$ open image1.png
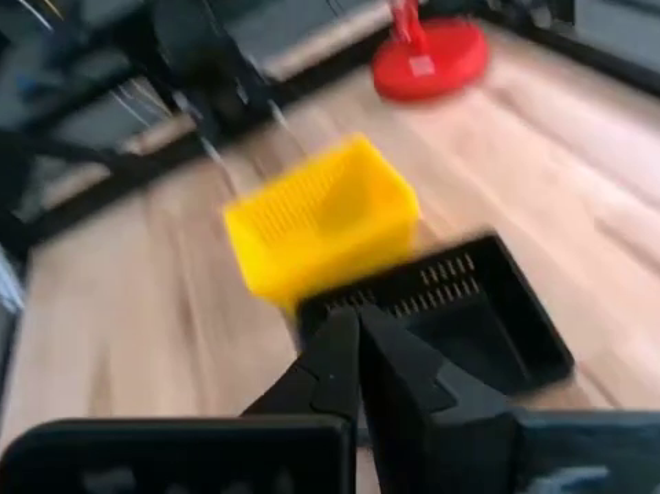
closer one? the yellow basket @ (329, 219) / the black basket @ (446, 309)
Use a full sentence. Of the yellow basket @ (329, 219) and the black basket @ (446, 309), the one in front from the camera's view is the black basket.
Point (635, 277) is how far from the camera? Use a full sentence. The distance between the lens and point (635, 277) is 33.2 centimeters.
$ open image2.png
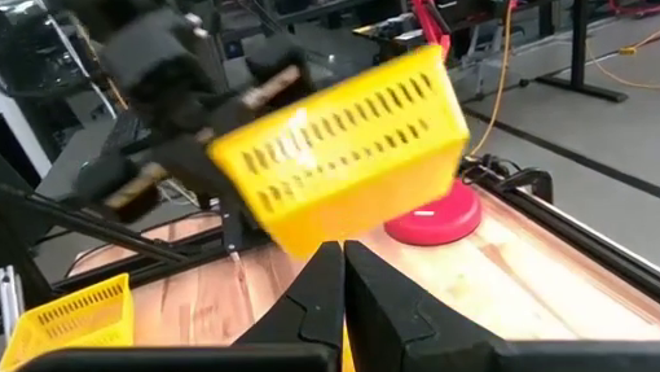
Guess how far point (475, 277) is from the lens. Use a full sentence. In this image, the depth of point (475, 277) is roughly 54.0 centimeters.
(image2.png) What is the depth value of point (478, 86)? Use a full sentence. Point (478, 86) is at a depth of 356.1 centimeters.
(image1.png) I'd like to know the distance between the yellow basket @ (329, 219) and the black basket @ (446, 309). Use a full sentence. A straight line from the yellow basket @ (329, 219) to the black basket @ (446, 309) would be 15.4 centimeters long.
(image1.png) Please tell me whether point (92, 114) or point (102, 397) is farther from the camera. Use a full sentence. Of point (92, 114) and point (102, 397), the camera is farther from point (92, 114).
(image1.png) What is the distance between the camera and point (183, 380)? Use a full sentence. The estimated depth of point (183, 380) from the camera is 40.5 centimeters.
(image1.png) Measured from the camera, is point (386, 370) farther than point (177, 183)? No
